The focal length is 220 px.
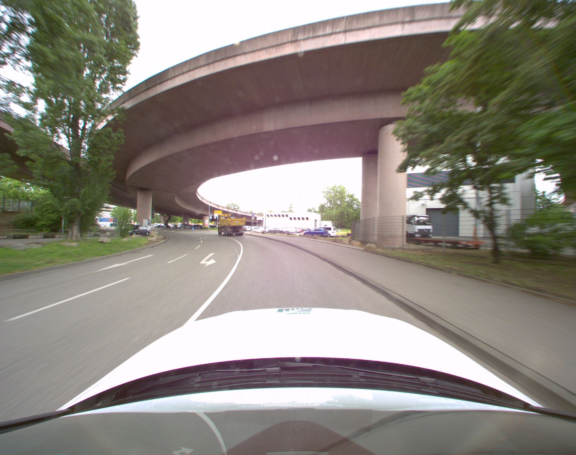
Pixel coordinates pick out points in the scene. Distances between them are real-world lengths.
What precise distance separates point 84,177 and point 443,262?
2141cm

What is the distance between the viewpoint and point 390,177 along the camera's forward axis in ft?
50.6

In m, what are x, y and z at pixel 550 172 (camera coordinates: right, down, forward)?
(4.69, -0.97, 3.92)

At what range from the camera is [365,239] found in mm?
18025

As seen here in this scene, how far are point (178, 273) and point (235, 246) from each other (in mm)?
9152

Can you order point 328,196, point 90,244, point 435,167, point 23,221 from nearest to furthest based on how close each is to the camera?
point 435,167 < point 90,244 < point 23,221 < point 328,196

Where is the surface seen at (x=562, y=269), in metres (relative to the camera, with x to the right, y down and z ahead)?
(8.09, 1.28, 6.44)

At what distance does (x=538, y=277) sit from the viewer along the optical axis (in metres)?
5.43

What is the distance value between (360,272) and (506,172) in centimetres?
397

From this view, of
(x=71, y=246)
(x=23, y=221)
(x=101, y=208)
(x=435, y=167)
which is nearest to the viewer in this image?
(x=435, y=167)

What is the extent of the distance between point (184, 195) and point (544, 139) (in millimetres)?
54316

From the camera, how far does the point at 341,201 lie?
3102 inches

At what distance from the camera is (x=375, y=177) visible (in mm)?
20599

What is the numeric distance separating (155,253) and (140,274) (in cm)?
662

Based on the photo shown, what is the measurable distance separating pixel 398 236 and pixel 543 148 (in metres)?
11.7

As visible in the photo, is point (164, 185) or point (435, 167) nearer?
point (435, 167)

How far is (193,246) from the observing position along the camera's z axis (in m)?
17.0

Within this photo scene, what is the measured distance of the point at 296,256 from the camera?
10.7m

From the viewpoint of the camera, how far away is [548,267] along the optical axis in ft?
21.9

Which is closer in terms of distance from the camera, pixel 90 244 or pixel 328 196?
pixel 90 244

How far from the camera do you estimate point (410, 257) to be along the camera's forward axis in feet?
29.5

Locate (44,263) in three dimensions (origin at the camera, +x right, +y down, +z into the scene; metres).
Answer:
(-9.62, 1.44, 8.38)

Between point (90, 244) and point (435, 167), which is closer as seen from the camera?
point (435, 167)
